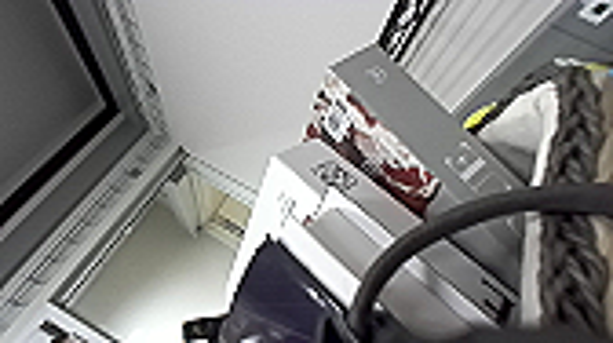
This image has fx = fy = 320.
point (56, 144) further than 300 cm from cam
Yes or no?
no
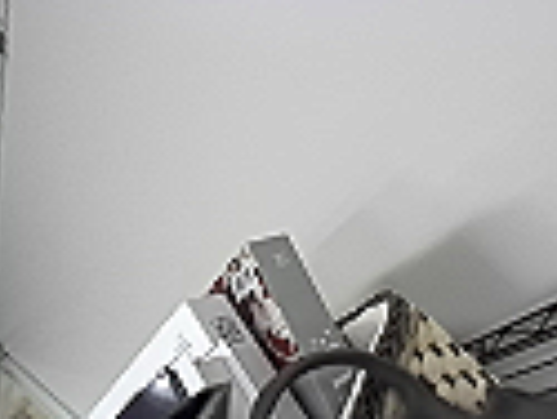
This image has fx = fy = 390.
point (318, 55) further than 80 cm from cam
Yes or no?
no
